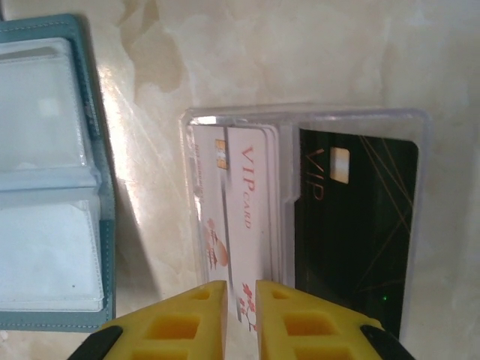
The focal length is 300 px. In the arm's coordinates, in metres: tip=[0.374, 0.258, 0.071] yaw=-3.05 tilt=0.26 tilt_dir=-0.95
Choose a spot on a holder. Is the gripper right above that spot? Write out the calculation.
Holder: pixel (45, 225)
Going straight down, the gripper lands at: (247, 269)
Error right in the picture ≈ -0.105 m
Error up in the picture ≈ 0.002 m
Picture right, in the arm's axes = (cos(yaw), sin(yaw)) = (cos(-3.05), sin(-3.05)) = (-0.996, -0.091)
Picture up, in the arm's axes = (-sin(yaw), cos(yaw)) = (0.091, -0.996)
Move = error right × picture right + error up × picture up = -0.105 × (-0.996, -0.091) + 0.002 × (0.091, -0.996) = (0.105, 0.008) m
Goal = tip + move = (0.374, 0.258) + (0.105, 0.008) = (0.479, 0.266) m
Length of the move = √(0.105² + 0.008²) = 0.105 m
Lined up (within 0.02 m)? 0.105 ≥ 0.02, so no
